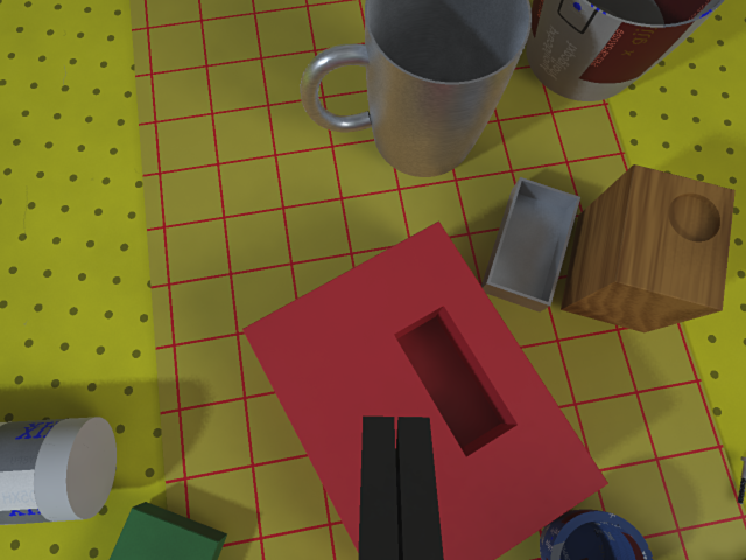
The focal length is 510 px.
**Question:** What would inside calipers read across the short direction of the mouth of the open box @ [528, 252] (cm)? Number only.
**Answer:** 3.5

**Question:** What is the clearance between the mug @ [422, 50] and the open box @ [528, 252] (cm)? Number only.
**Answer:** 3.5

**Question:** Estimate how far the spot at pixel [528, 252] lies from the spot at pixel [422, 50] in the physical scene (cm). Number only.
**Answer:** 14.2

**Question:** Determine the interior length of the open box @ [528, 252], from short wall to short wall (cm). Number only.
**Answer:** 6.9

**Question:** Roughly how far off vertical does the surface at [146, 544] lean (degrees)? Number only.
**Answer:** 90

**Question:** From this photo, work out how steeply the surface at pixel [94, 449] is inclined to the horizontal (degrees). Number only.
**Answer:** 90

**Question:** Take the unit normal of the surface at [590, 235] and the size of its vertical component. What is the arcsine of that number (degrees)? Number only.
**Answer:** 0

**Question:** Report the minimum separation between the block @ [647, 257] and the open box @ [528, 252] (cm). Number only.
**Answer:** 0.7

